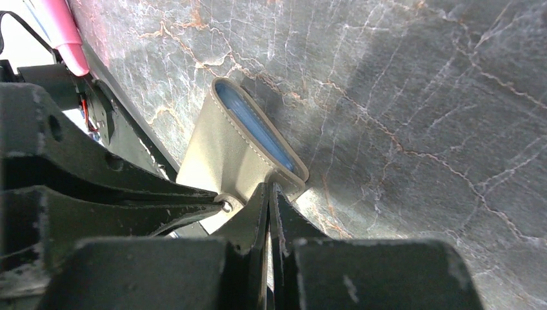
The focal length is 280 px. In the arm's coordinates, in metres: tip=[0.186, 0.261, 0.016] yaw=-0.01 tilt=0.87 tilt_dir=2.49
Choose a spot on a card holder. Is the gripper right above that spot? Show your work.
Card holder: pixel (240, 155)
Where the gripper would land: (285, 179)
Error right in the image: about -0.018 m
Error up in the image: about 0.016 m
Image right, in the arm's axes = (cos(yaw), sin(yaw)) = (cos(-0.01), sin(-0.01)) = (1.000, -0.010)
Image up, in the arm's axes = (-sin(yaw), cos(yaw)) = (0.010, 1.000)
Move = error right * image right + error up * image up = -0.018 * (1.000, -0.010) + 0.016 * (0.010, 1.000) = (-0.018, 0.016) m
Target = tip + move = (0.186, 0.261) + (-0.018, 0.016) = (0.168, 0.277) m
Distance to move = sqrt((-0.018)^2 + 0.016^2) = 0.024 m
Lined up (within 0.02 m)? 0.024 >= 0.02, so no
